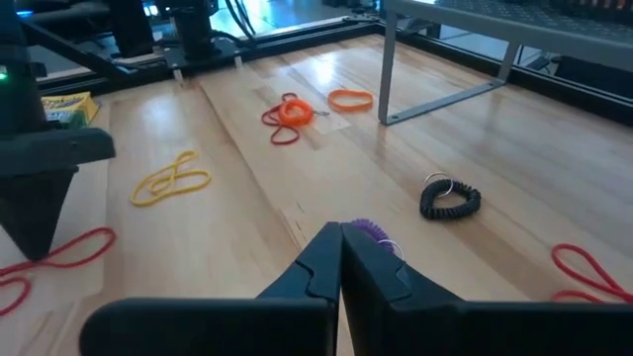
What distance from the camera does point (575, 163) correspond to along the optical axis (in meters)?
0.304

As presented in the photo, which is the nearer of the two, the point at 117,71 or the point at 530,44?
the point at 530,44

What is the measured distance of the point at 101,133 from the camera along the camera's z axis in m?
0.202

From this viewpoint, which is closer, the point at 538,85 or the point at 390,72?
the point at 390,72

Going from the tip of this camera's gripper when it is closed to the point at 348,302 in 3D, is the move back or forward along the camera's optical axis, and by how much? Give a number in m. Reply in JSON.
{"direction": "back", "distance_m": 0.022}

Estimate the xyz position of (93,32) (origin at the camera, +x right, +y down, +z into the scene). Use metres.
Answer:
(-0.579, -0.388, 0.831)

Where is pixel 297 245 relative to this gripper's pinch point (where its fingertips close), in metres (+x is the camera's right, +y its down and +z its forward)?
(-0.024, 0.032, 0.139)

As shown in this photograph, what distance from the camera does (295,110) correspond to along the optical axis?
42.3 cm

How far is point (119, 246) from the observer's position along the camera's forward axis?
0.260 metres

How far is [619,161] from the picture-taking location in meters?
0.302

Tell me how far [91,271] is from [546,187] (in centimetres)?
38.2

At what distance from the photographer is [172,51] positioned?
0.585 metres

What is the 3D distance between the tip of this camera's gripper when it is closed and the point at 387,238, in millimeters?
143

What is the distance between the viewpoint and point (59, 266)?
0.811 feet

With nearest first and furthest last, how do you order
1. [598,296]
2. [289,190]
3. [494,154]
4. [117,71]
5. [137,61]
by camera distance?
1. [598,296]
2. [289,190]
3. [494,154]
4. [117,71]
5. [137,61]

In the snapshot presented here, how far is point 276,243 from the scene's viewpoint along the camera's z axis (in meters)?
0.252

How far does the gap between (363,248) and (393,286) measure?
0.063 feet

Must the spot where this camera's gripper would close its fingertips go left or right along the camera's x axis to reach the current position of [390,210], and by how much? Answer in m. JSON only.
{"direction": "right", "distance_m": 0.054}

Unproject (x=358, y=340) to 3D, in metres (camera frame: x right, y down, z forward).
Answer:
(0.011, 0.039, 0.078)

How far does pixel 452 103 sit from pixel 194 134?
33.1 cm

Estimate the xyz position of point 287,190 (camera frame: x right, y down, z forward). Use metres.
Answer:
(-0.025, 0.010, 0.301)

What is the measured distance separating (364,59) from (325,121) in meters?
0.226

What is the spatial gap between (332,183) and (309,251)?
22.6 centimetres

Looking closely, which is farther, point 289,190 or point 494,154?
point 494,154

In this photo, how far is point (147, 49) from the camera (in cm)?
68.1

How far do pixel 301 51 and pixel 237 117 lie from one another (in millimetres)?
267

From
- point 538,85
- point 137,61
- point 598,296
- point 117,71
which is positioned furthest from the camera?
point 137,61
